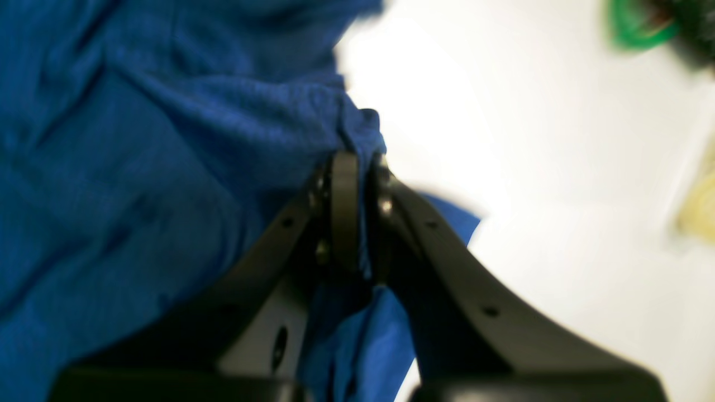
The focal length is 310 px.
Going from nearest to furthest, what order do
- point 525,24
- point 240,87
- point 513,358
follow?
1. point 513,358
2. point 240,87
3. point 525,24

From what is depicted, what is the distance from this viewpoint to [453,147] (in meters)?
0.192

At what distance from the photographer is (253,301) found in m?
0.059

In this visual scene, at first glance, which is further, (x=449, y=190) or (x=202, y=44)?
(x=449, y=190)

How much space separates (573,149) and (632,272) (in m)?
0.110

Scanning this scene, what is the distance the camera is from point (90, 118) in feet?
0.442

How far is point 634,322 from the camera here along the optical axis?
235mm

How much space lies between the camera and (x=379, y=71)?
176 mm

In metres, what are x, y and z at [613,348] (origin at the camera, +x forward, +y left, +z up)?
(0.235, -0.198, -0.114)

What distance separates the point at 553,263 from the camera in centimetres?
21.6

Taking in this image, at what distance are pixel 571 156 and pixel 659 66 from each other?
89mm

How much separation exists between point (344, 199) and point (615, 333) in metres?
0.267

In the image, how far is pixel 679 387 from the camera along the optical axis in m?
0.254

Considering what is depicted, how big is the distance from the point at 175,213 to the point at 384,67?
0.440ft

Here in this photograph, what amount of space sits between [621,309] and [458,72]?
8.60 inches

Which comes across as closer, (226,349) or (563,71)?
(226,349)

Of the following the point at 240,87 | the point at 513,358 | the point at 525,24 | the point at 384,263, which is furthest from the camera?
the point at 525,24

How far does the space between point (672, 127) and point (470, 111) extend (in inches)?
6.25

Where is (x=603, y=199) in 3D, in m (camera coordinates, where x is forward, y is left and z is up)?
(0.215, -0.173, 0.002)

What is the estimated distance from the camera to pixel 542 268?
215 mm

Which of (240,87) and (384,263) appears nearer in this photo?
(384,263)

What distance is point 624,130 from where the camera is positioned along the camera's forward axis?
0.210 metres

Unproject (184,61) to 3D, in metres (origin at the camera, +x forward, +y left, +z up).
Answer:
(0.138, 0.078, 0.063)
